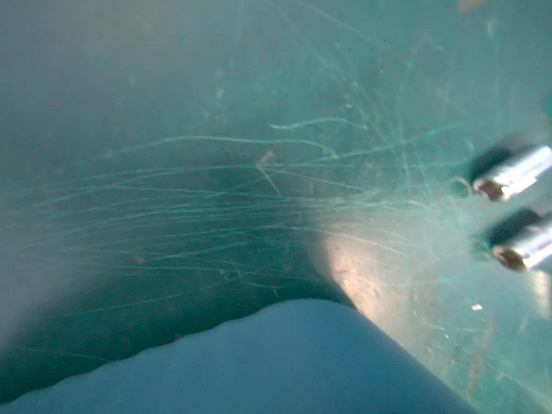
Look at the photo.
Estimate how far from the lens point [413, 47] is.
8.5 centimetres or so.
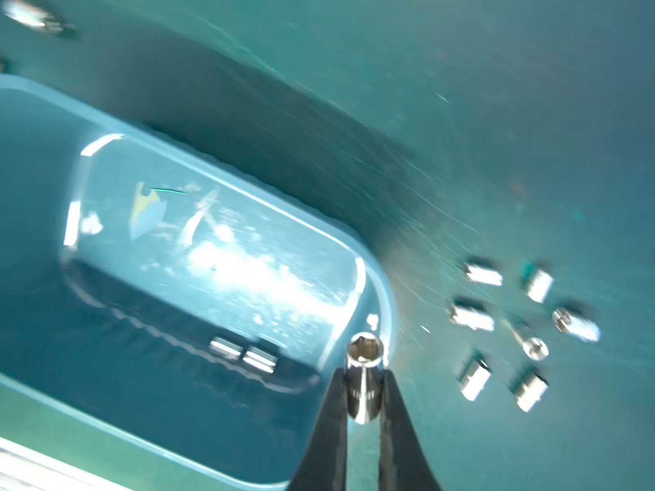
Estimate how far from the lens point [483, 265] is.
18.9 centimetres or so.
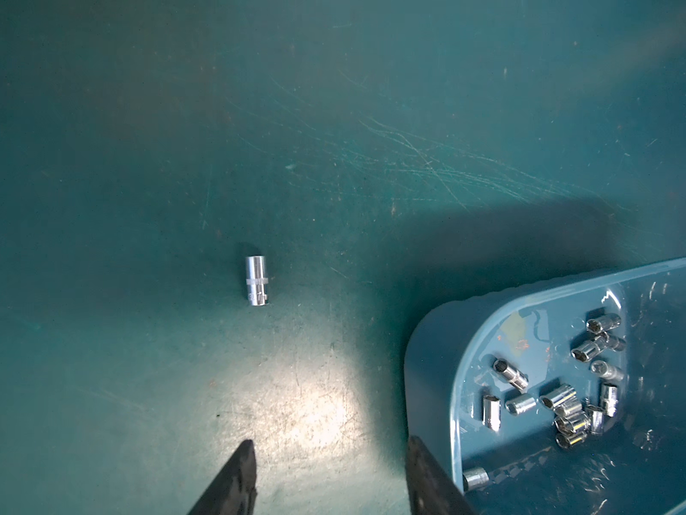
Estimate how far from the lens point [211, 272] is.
15.4 centimetres or so.
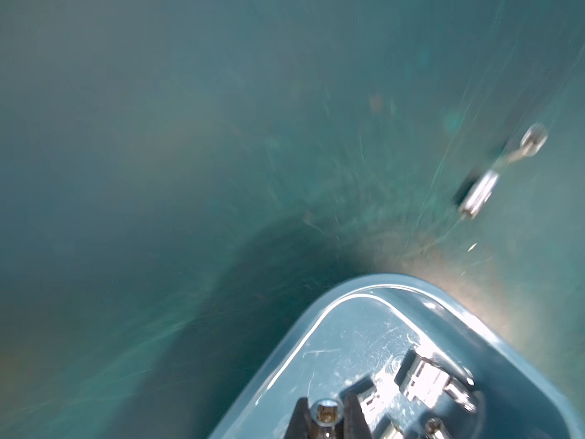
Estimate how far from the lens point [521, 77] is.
17.9 centimetres or so.
